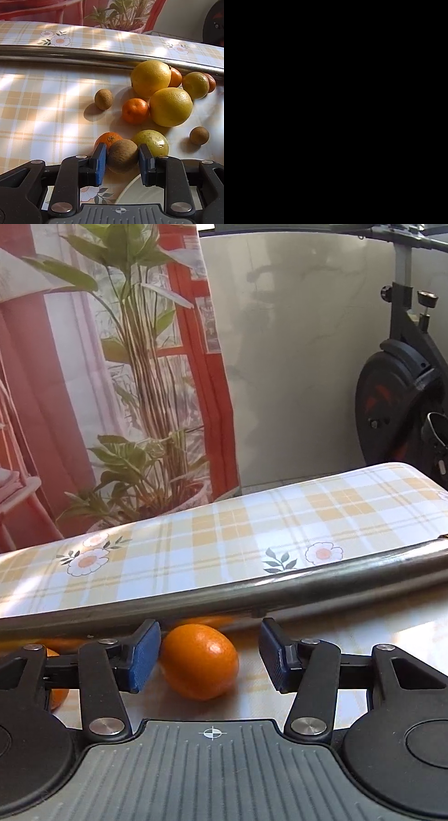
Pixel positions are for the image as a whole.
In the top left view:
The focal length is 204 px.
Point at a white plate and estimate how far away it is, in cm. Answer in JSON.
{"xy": [141, 192], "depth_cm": 19.9}
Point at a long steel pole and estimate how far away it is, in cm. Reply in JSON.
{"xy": [43, 52], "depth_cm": 29.8}
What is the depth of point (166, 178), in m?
0.081
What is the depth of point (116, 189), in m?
0.209
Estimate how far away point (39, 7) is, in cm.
55.3
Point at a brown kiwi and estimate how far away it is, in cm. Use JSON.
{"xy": [122, 155], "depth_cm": 13.5}
